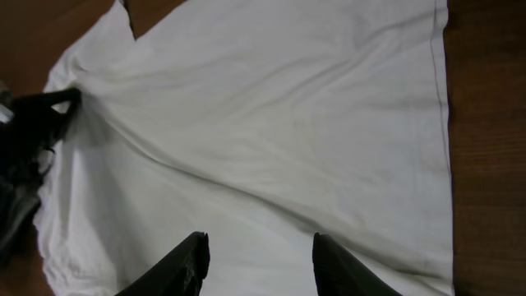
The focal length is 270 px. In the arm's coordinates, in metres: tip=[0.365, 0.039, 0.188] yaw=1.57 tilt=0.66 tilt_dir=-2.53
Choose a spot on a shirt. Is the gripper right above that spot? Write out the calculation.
Shirt: at (271, 123)
Going straight down, the gripper lands at: (340, 199)
Offset right in the image ≈ -0.077 m
Offset up in the image ≈ 0.085 m
Image right, in the arm's axes = (cos(yaw), sin(yaw)) = (cos(1.57), sin(1.57)) = (0.001, 1.000)
Image up, in the arm's axes = (-sin(yaw), cos(yaw)) = (-1.000, 0.001)
Move = offset right × image right + offset up × image up = -0.077 × (0.001, 1.000) + 0.085 × (-1.000, 0.001) = (-0.085, -0.077) m
Target = tip + move = (0.365, 0.039) + (-0.085, -0.077) = (0.280, -0.038) m
Length of the move = √((-0.085)² + (-0.077)²) = 0.115 m
Lined up (within 0.02 m)? 0.115 ≥ 0.02, so no
